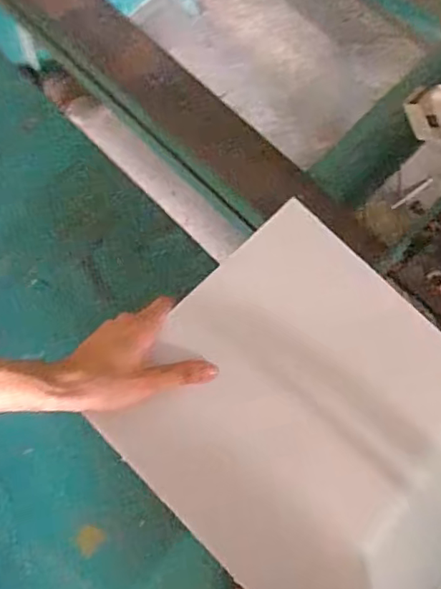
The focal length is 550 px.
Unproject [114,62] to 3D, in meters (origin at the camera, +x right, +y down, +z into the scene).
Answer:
(-0.144, -0.319, 0.752)

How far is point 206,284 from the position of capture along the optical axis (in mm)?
515

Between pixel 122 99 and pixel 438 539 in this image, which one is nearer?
pixel 438 539

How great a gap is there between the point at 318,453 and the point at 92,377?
213 millimetres

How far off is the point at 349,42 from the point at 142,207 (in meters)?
1.28

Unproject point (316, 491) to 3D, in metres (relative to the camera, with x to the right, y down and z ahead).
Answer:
(0.087, 0.176, 0.493)

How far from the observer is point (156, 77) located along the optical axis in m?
0.73

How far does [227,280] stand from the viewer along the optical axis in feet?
1.70

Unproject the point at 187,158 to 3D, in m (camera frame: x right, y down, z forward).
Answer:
(-0.046, -0.190, 0.761)

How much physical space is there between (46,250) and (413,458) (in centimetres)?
42.0

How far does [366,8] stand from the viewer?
1.56 m

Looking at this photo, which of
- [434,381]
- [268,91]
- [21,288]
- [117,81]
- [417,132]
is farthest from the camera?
[268,91]

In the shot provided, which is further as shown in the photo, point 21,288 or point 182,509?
point 21,288

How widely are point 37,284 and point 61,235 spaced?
5.9 cm

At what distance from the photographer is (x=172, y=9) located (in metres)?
1.48

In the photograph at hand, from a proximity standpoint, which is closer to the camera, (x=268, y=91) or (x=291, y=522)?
(x=291, y=522)

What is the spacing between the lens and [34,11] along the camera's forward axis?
77.6 cm

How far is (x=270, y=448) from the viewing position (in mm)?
504

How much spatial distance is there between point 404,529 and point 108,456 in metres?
0.27

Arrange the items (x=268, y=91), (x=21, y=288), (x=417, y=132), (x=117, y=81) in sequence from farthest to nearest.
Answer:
(x=268, y=91)
(x=117, y=81)
(x=417, y=132)
(x=21, y=288)

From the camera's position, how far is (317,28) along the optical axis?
57.75 inches

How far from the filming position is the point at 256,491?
49.8 centimetres

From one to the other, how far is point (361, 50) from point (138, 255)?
4.263 feet
